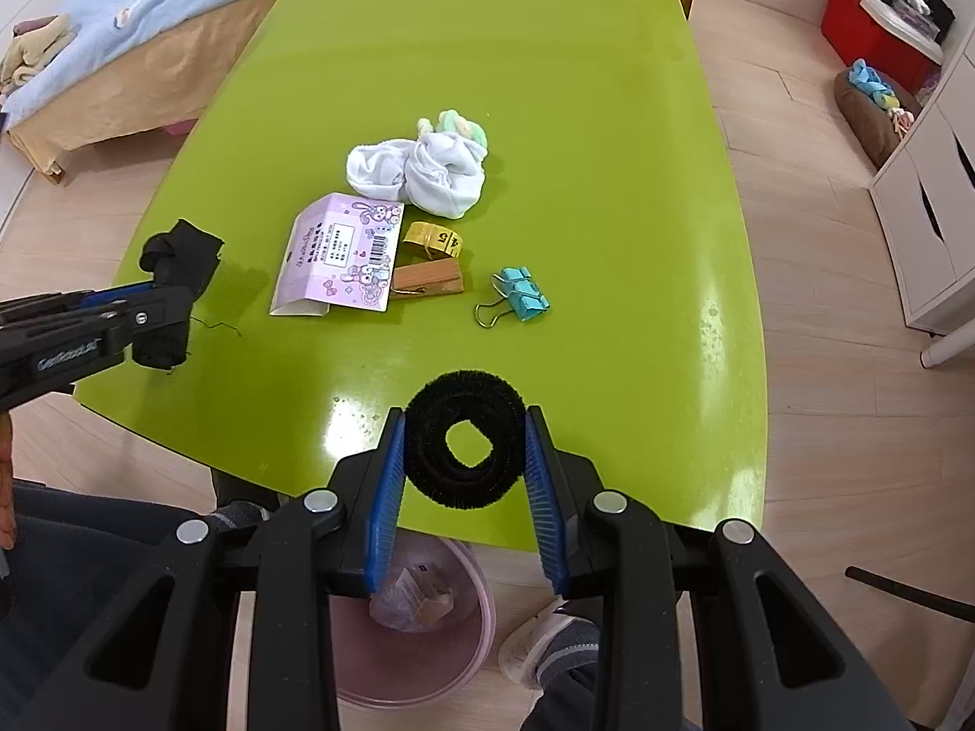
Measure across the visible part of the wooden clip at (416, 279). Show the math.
True size ~ 3.4 cm
Edge pixels: (392, 282), (462, 274)
Size in the image = sqrt((462 - 392)**2 + (282 - 274)**2) = 70 px
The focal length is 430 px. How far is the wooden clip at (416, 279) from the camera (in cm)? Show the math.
Distance = focal length * true size / size in the image = 430 * 3.4 / 70 = 20.9 cm
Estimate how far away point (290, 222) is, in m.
0.251
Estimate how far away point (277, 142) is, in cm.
28.6
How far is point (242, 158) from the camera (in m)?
0.286
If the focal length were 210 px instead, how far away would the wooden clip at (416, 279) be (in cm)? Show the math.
Distance = focal length * true size / size in the image = 210 * 3.4 / 70 = 10.2 cm
